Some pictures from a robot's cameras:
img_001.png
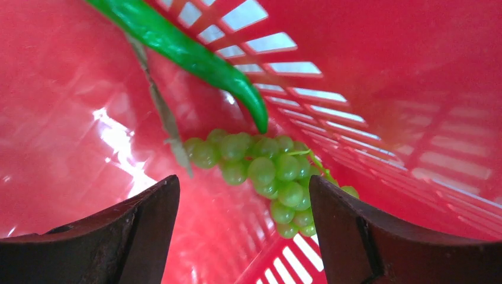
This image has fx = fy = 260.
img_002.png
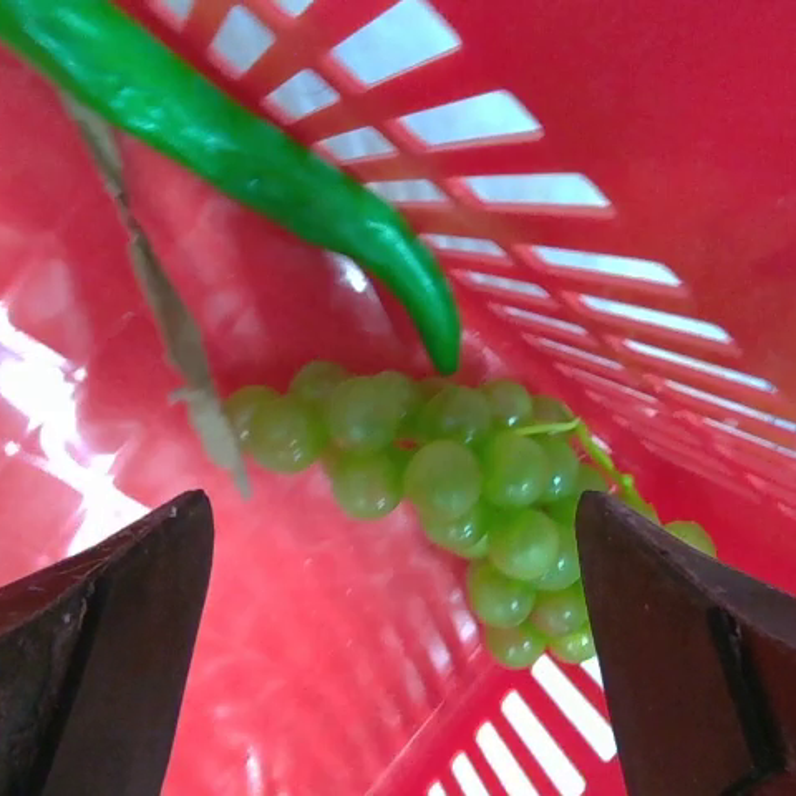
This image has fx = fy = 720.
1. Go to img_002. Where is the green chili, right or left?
Left
